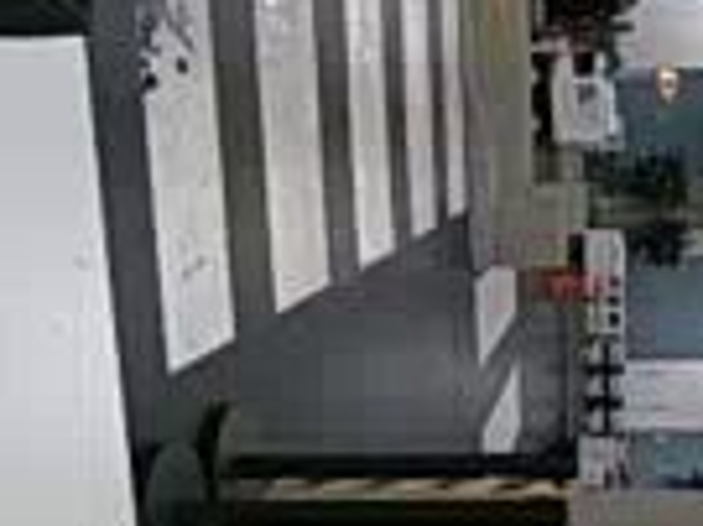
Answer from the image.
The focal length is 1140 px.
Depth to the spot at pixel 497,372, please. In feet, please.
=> 25.1
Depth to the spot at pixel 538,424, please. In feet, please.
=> 33.7
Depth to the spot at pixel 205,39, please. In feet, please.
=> 9.4
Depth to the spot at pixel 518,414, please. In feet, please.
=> 28.7
